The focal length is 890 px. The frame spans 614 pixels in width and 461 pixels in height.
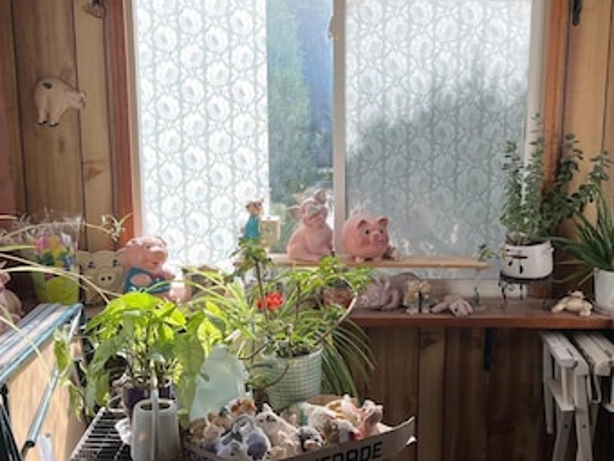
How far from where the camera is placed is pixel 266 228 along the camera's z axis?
3.03 metres

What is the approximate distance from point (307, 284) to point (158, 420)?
0.68 m

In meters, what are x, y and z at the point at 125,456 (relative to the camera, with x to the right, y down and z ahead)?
(-0.41, 0.52, 2.06)

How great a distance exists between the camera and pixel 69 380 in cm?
243

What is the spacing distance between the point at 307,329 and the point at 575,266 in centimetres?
124

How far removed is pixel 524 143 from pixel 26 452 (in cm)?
191

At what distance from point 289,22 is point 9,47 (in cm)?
92

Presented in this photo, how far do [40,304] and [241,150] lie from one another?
82 centimetres

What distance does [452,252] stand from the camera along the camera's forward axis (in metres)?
3.17

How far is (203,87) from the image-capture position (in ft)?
10.1

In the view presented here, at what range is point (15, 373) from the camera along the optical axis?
7.34ft

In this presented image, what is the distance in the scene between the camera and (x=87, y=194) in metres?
3.15

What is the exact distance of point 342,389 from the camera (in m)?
2.91

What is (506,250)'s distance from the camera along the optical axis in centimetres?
297

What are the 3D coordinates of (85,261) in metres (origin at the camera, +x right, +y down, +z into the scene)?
(-0.74, 0.11, 3.07)

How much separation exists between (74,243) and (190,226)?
1.26 feet

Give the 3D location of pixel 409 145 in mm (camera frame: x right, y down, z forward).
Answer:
(357, -295, 3107)

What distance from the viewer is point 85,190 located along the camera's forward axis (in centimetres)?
315
